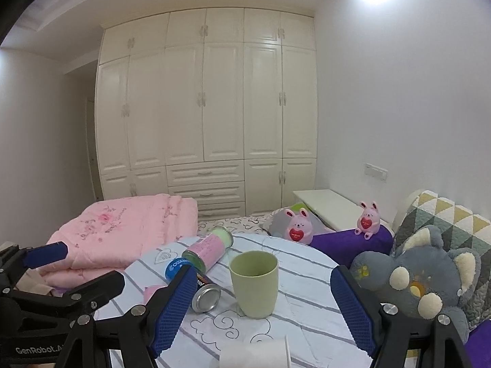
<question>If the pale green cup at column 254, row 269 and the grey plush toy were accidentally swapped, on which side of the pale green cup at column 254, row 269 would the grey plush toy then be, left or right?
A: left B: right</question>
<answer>A: left</answer>
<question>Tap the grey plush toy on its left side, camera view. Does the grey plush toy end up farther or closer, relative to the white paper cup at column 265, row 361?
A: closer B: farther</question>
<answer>B: farther</answer>
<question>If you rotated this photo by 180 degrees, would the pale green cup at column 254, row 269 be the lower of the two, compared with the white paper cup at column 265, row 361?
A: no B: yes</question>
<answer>B: yes</answer>
